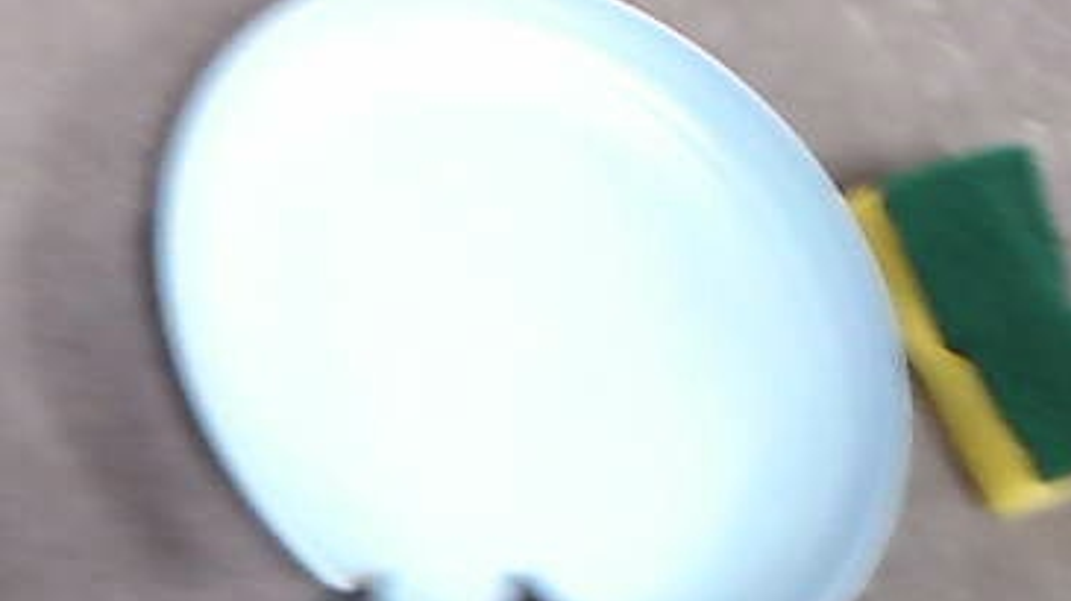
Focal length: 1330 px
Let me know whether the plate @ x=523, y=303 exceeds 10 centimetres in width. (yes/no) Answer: yes
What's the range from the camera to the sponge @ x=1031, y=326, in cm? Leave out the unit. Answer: 38.1
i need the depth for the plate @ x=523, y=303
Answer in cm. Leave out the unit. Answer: 35.0
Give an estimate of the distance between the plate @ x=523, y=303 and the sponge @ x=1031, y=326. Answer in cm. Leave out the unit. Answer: 15.0
